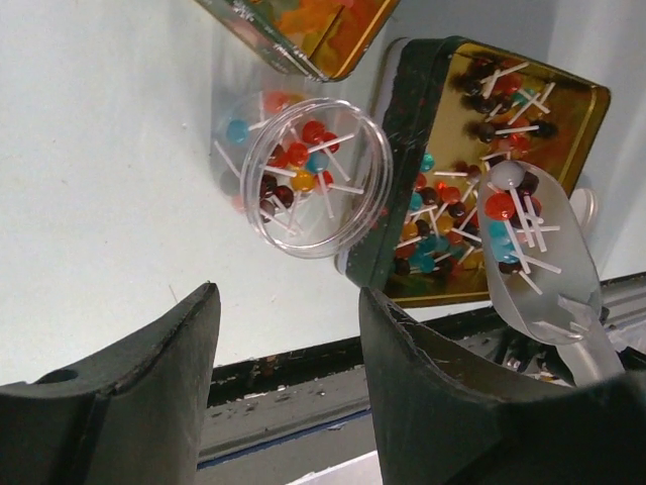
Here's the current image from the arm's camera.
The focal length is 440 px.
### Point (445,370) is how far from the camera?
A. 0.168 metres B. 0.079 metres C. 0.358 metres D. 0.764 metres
B.

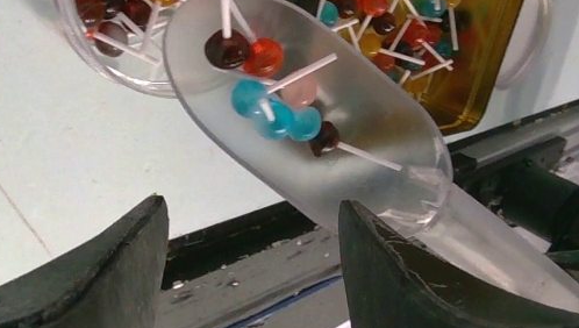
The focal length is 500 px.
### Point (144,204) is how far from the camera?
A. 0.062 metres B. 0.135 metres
B.

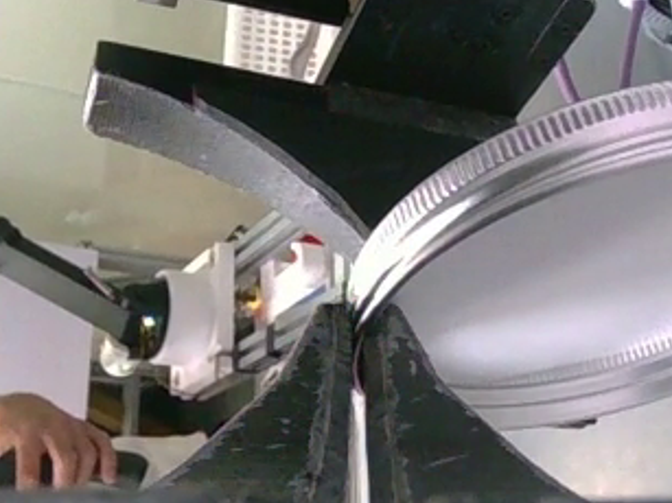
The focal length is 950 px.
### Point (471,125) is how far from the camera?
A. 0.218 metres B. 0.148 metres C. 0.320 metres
A.

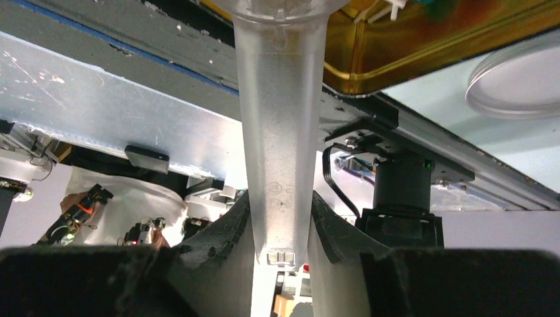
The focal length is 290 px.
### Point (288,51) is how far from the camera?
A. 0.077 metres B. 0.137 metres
A.

